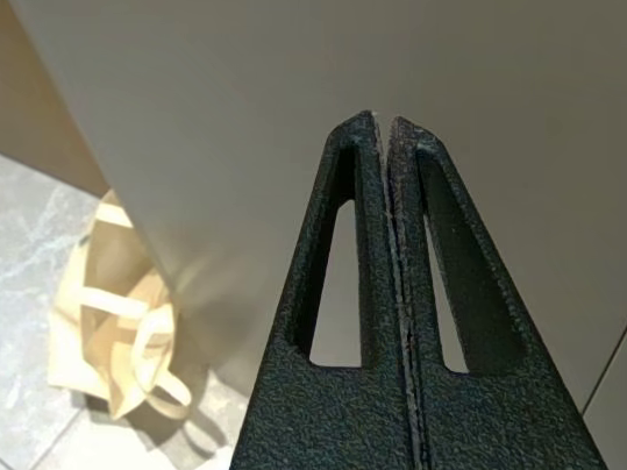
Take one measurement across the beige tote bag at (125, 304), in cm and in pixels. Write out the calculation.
Real size ≈ 16.5 cm
Edge pixels: (52, 306), (172, 304)
Size in pixels = sqrt((172 - 52)^2 + (306 - 304)^2) = 120 px
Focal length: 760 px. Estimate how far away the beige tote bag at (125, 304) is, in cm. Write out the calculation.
Distance from the camera = focal length * real size / size in pixels = 760 * 16.5 / 120 = 104.5 cm
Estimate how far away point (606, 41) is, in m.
0.302
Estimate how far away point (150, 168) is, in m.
0.713
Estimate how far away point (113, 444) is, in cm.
107.8
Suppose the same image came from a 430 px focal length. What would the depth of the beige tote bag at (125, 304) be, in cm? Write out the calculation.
Distance from the camera = focal length * real size / size in pixels = 430 * 16.5 / 120 = 59.1 cm
